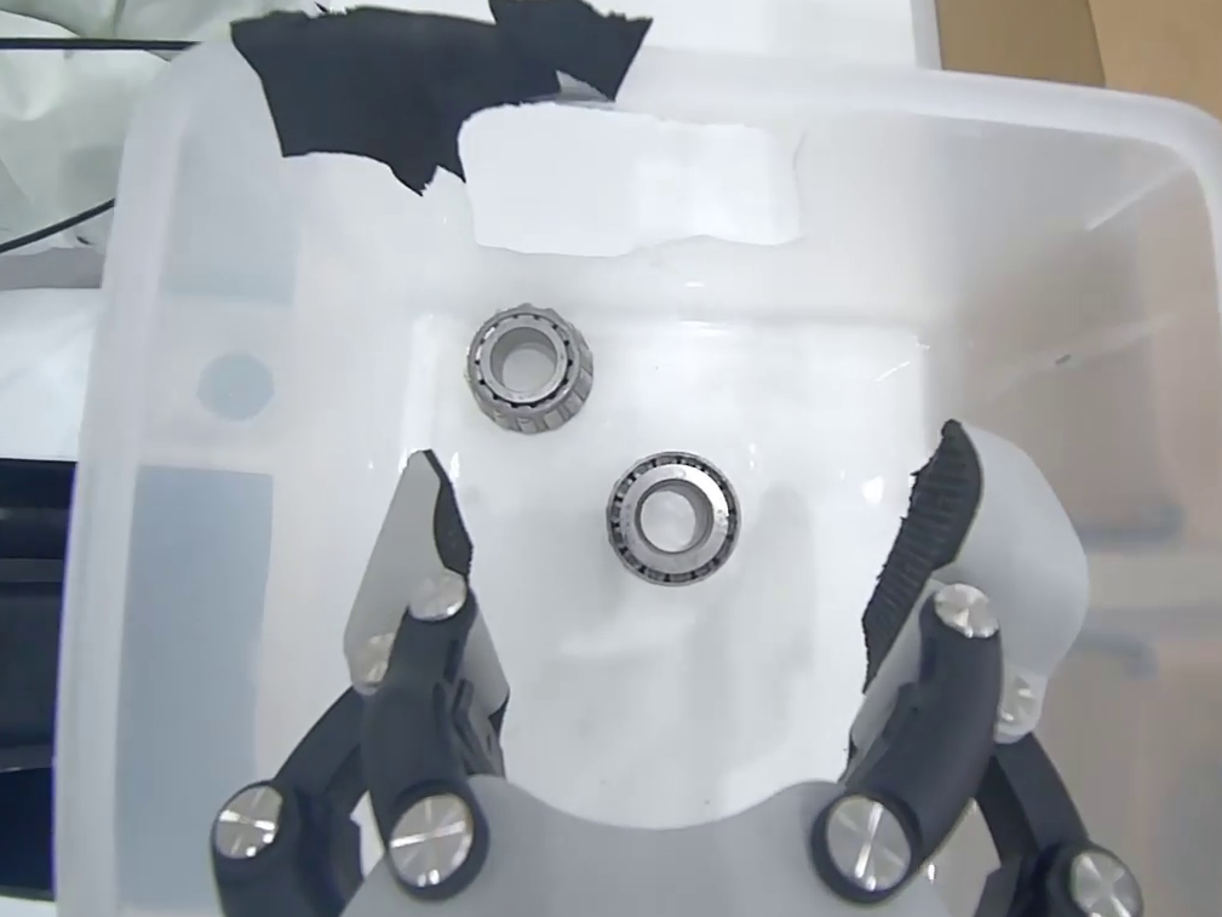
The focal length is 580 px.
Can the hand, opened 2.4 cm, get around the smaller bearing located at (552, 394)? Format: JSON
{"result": false}
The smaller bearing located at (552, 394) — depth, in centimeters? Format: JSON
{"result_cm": 17.0}
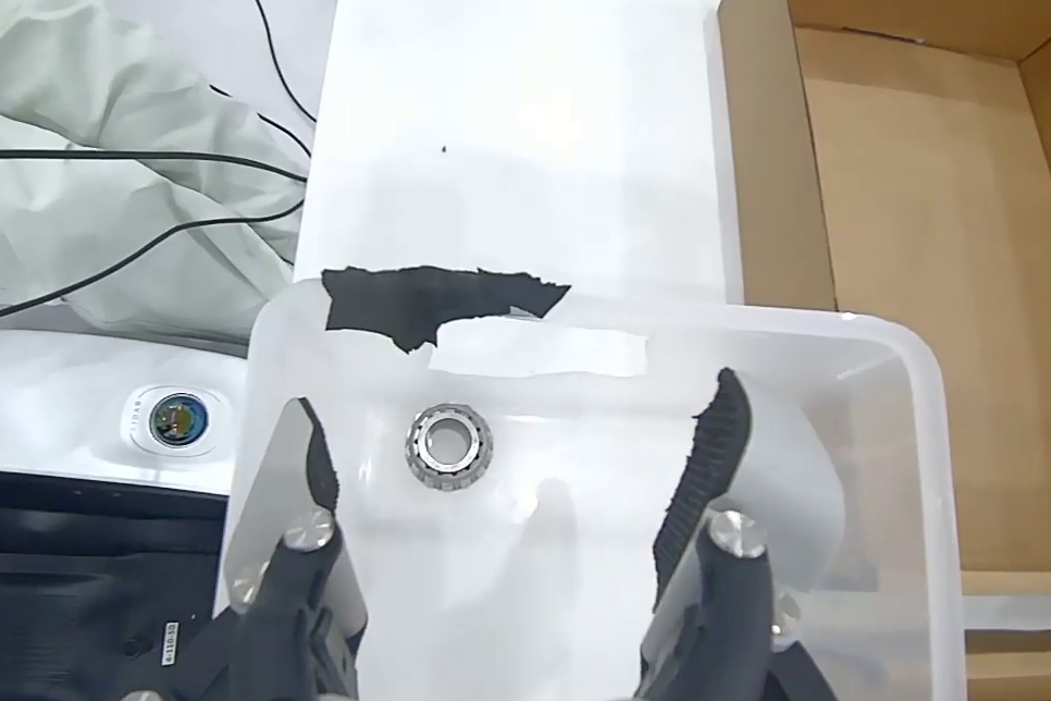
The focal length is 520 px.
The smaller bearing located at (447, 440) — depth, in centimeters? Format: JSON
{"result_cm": 22.3}
